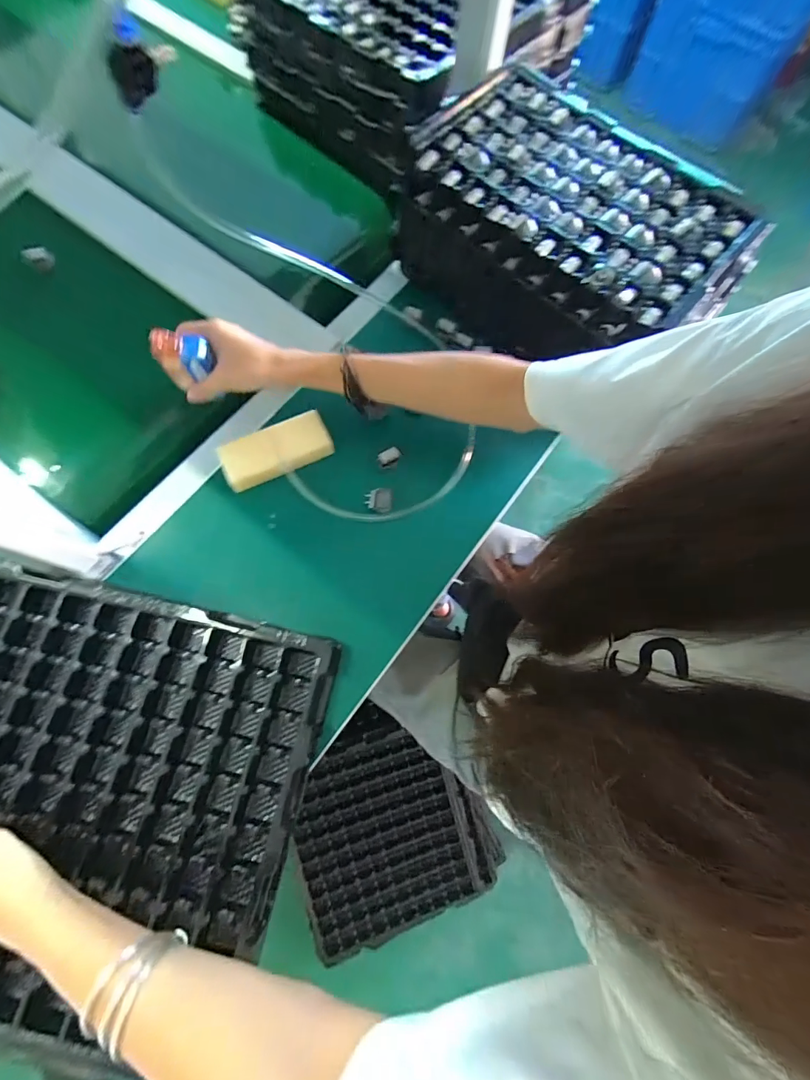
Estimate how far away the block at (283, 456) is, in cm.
49.2
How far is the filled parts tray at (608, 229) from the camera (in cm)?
50.2
